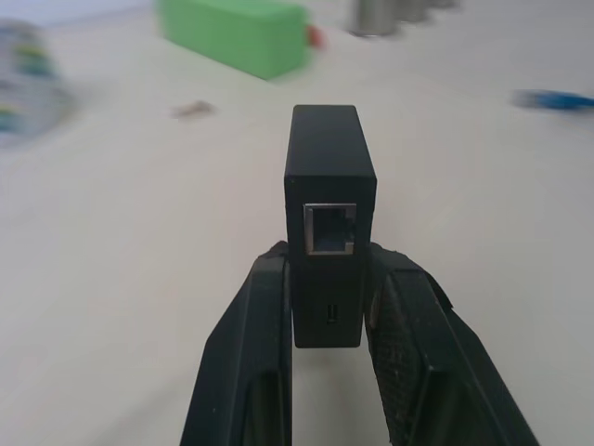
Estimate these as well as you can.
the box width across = 0.019 metres.
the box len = 0.070 metres.
